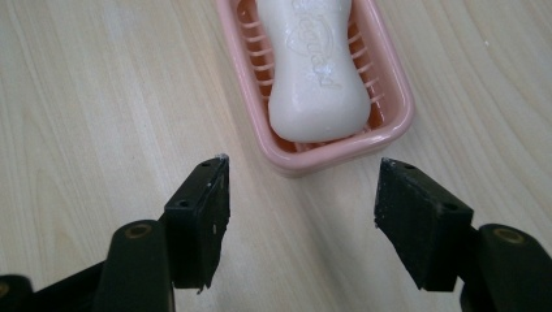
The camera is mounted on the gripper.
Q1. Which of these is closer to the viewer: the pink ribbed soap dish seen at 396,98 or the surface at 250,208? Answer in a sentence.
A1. The pink ribbed soap dish seen at 396,98 is closest.

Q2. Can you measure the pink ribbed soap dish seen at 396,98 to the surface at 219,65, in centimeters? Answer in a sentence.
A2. The distance is about 11.3 centimeters.

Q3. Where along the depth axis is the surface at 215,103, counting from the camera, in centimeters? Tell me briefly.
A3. Depth: 18.5 centimeters.

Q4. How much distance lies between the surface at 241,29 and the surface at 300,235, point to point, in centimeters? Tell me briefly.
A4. Straight line: 12.5 centimeters.

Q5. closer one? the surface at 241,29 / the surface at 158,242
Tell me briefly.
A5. Should be the surface at 158,242.

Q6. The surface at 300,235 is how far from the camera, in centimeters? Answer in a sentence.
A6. It's about 17.0 centimeters away.

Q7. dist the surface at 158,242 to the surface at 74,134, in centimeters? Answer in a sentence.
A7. I'd say 16.7 centimeters.

